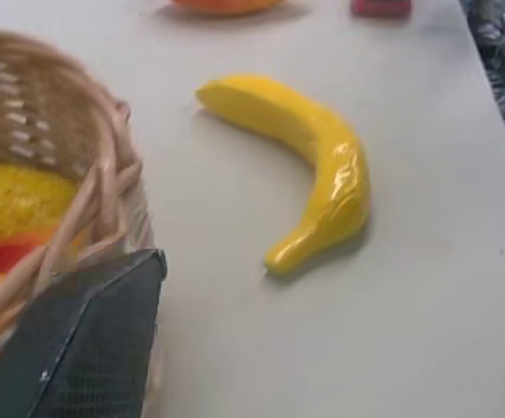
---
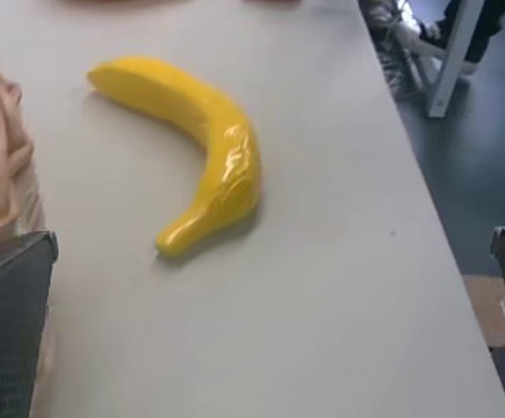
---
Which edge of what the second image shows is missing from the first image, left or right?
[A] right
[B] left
A
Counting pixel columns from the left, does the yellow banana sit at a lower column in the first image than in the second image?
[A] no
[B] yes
A
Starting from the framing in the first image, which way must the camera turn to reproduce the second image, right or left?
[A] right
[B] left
A
